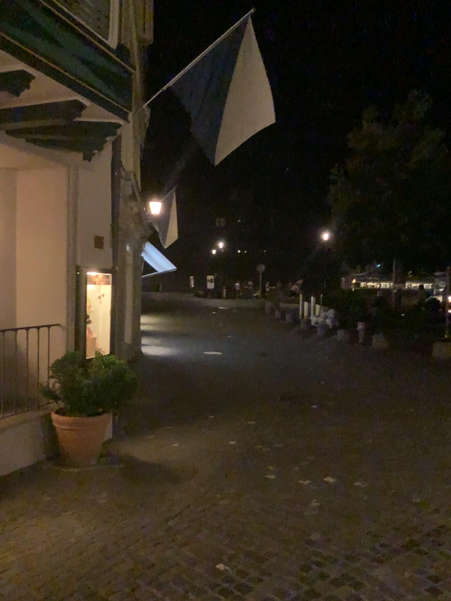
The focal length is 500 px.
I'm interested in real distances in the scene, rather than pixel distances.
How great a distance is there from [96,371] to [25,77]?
2553mm

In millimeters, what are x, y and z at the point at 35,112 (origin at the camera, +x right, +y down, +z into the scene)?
(-1427, -1367, 3764)

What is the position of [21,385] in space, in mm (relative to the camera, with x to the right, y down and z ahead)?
(-1935, 867, 4750)

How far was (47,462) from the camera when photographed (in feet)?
15.3

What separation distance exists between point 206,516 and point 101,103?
3.29 meters

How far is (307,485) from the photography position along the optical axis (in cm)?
430

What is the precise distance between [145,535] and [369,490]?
6.42ft

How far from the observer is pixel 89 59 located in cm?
373

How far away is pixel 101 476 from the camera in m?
4.38

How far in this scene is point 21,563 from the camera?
116 inches

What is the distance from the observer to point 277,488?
13.9 ft

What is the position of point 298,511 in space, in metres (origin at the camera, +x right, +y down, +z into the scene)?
(0.56, 1.65, 3.78)

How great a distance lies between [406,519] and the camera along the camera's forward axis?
3730 mm

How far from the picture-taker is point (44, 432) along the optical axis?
190 inches

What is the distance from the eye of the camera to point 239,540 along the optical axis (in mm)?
3309
